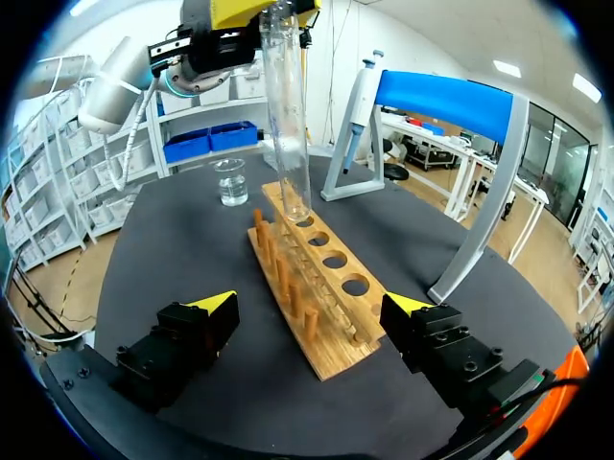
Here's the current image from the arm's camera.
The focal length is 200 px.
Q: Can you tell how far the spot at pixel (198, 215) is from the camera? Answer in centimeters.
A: 37.0 centimeters
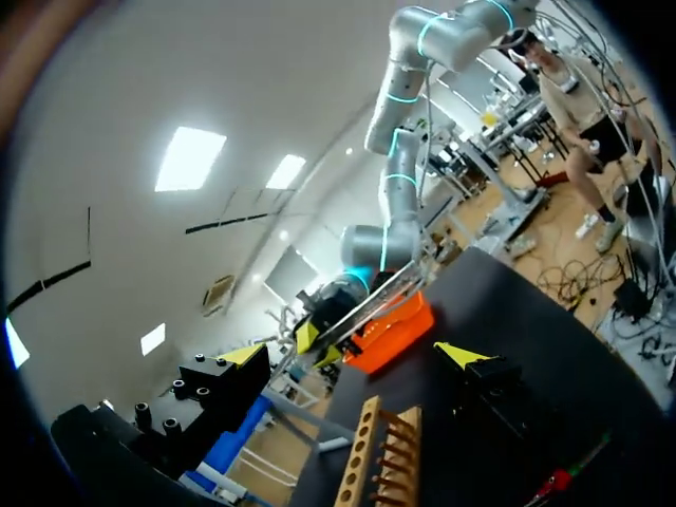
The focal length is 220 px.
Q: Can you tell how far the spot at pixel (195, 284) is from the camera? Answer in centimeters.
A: 302.0 centimeters
